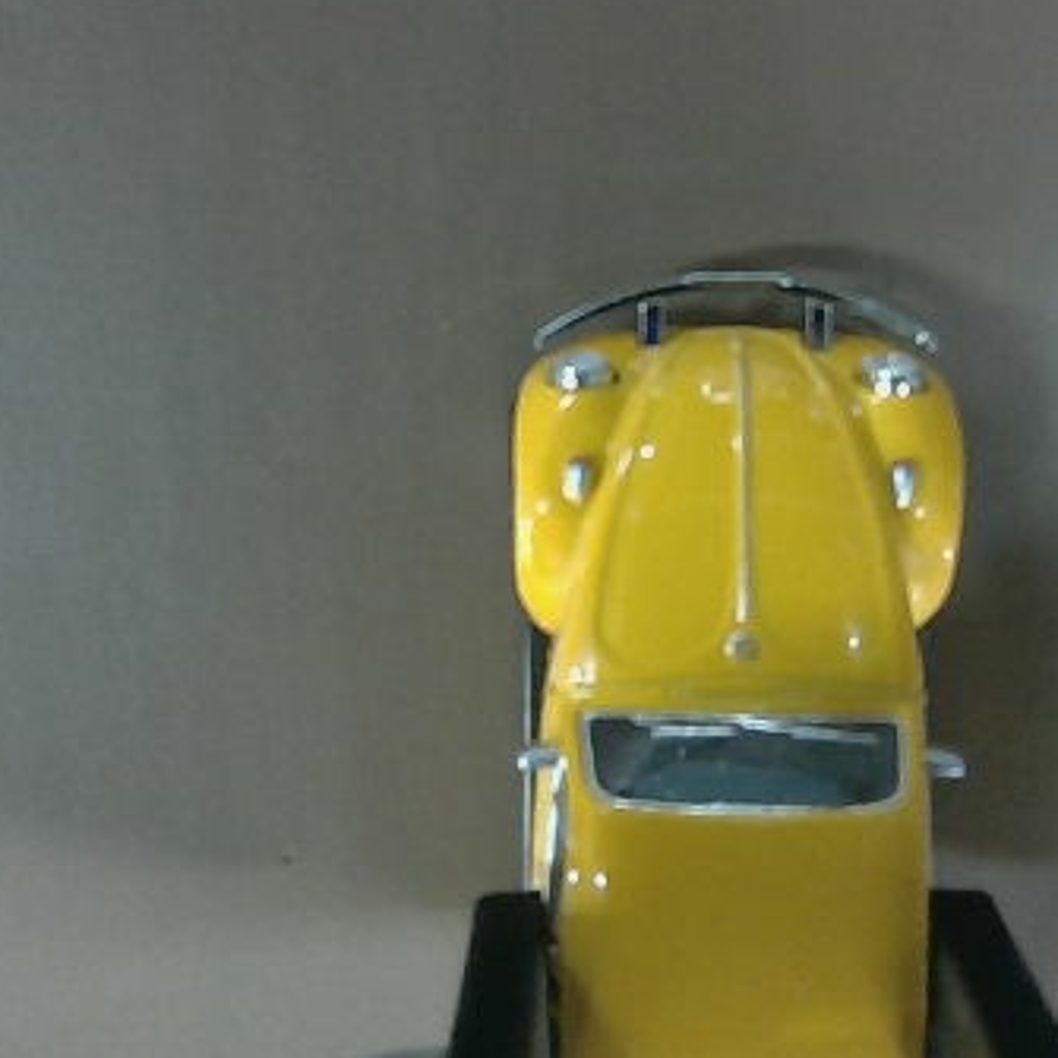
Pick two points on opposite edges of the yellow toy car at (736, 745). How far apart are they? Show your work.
True span: about 3.8 cm
Endpoints: (535, 745), (923, 745)
Span in the image = 923 - 535 = 388 px
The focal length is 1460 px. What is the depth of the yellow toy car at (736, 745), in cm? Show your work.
Depth = focal length * true span / span in the image = 1460 * 3.8 / 388 = 14.3 cm
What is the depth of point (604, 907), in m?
0.13
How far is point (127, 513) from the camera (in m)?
0.17
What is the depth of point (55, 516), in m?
0.17
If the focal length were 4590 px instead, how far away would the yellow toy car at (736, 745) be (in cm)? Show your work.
Depth = focal length * true span / span in the image = 4590 * 3.8 / 388 = 45.0 cm
